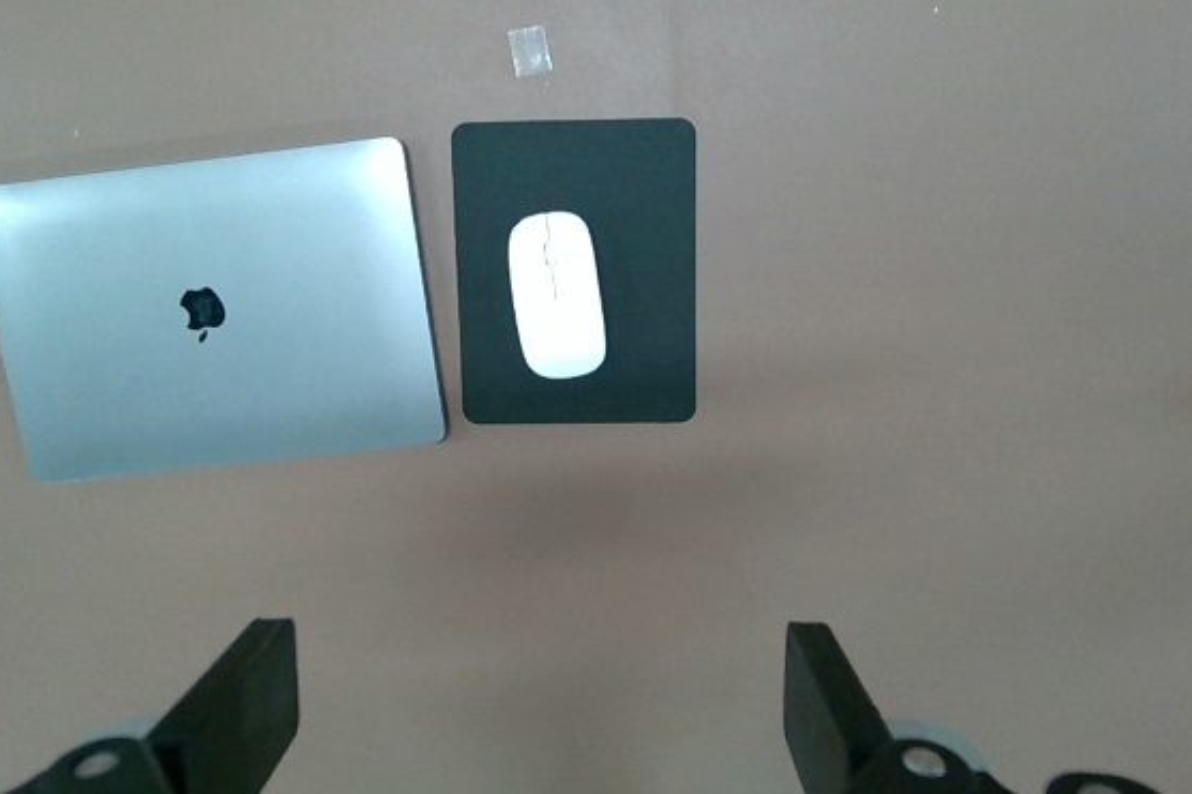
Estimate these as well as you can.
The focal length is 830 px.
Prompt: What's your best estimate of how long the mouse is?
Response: 113 mm

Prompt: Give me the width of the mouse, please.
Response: 55 mm

